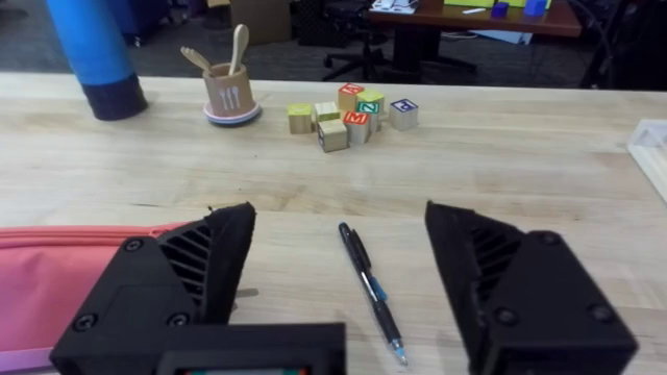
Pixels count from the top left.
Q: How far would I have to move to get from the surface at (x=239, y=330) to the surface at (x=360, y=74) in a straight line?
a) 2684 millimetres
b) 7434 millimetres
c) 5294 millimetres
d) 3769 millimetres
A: a
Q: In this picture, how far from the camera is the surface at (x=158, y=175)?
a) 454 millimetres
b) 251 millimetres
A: a
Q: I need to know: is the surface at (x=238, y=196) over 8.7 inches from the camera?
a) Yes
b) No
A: a
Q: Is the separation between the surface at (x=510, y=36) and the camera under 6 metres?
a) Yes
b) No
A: a
